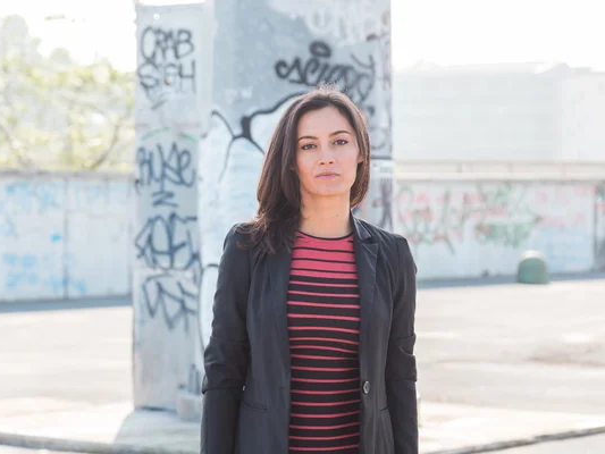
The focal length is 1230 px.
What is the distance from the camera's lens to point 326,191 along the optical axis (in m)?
3.42

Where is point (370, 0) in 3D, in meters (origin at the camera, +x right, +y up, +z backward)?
(0.46, 1.53, -8.29)

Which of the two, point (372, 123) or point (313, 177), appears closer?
point (313, 177)

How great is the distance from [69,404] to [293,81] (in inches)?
133

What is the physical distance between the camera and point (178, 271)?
9195 mm

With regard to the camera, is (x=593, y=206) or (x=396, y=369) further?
(x=593, y=206)

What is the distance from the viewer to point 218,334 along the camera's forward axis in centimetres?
338

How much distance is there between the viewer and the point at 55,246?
20330mm

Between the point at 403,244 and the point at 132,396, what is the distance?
6.77 metres

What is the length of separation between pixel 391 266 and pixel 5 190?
55.7 feet

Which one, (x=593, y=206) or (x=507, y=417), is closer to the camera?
(x=507, y=417)

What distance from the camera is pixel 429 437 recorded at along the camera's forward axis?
820 cm

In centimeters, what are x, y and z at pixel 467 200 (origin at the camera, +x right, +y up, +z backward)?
(350, 57, -2605)

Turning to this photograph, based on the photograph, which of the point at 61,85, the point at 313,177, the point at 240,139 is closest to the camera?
the point at 313,177

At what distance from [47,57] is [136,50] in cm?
3191

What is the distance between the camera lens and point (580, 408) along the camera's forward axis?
31.6 feet

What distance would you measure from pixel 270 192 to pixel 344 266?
301 millimetres

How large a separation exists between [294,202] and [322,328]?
1.28ft

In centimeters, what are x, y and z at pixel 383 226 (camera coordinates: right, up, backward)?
(56, 0, -853)

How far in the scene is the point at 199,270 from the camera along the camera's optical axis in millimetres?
8928

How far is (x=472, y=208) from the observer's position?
26113 mm

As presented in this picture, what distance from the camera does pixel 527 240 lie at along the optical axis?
88.2 ft

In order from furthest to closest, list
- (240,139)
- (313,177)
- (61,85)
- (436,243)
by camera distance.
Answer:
1. (61,85)
2. (436,243)
3. (240,139)
4. (313,177)
